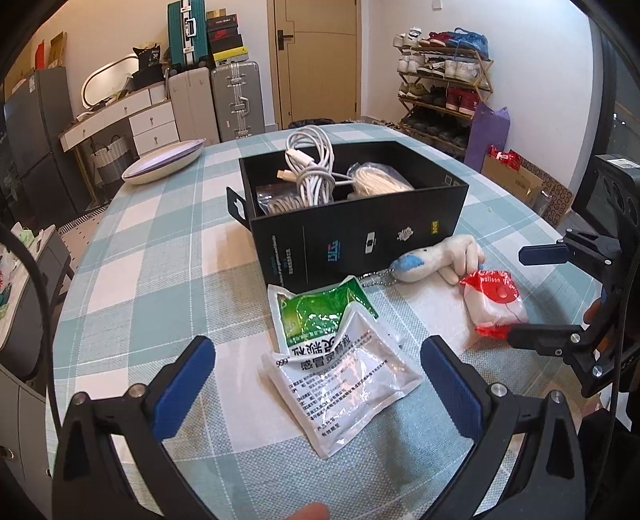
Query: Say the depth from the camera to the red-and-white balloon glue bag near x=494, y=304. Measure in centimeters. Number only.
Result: 14.8
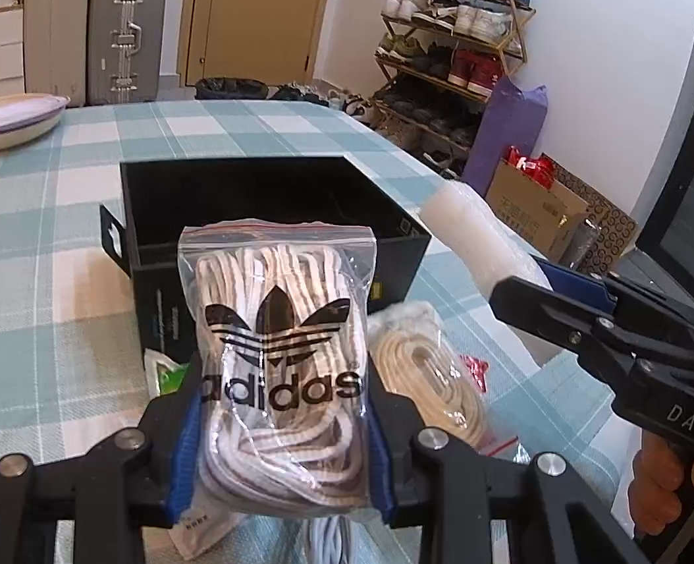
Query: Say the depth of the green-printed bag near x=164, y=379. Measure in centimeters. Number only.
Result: 18.7
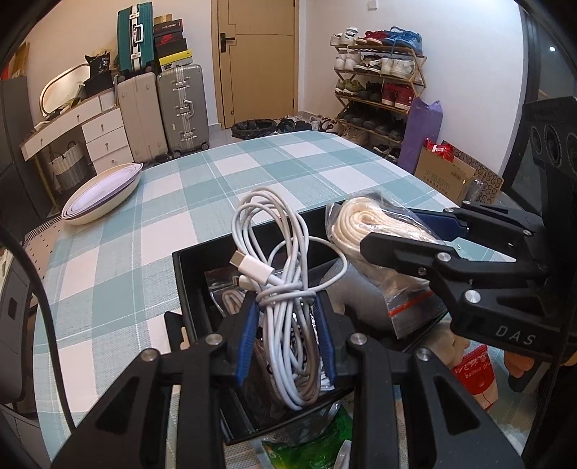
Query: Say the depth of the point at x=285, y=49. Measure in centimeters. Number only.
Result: 171.4
